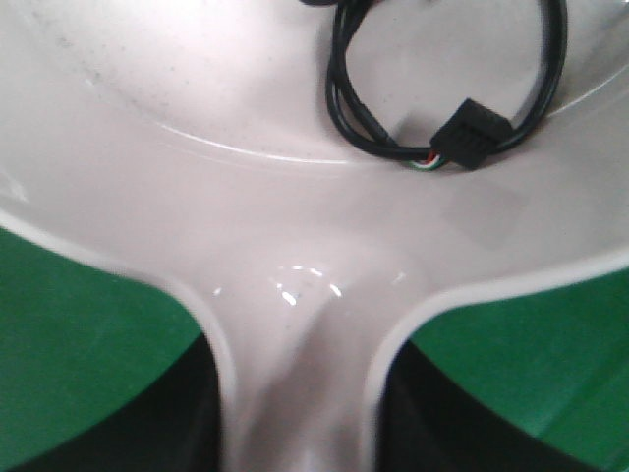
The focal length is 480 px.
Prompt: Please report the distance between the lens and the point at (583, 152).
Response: About 12.4 cm.

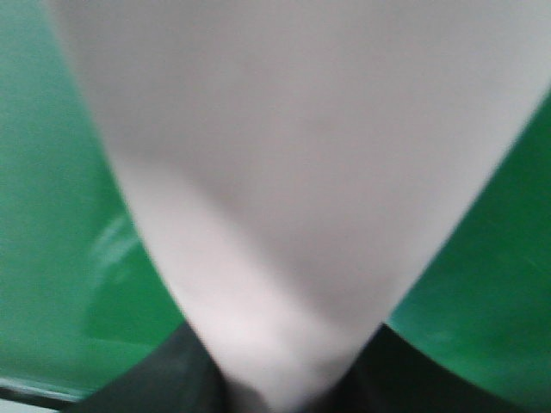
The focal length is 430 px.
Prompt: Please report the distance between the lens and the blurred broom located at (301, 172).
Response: About 6.2 cm.

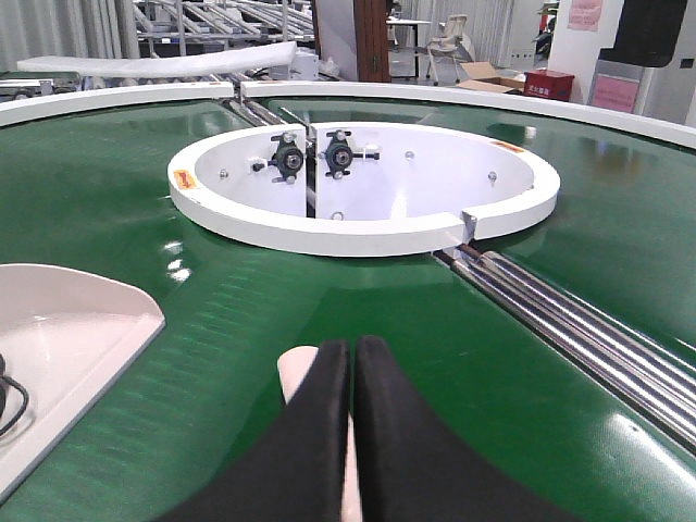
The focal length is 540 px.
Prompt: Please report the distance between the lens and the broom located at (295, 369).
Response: About 39.1 cm.

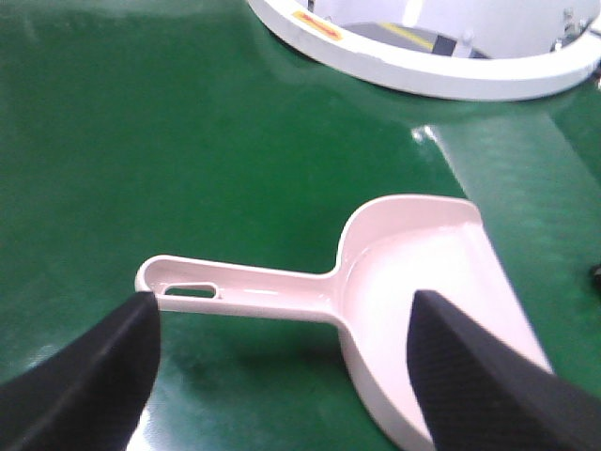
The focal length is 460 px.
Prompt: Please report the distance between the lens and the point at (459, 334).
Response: About 9.4 cm.

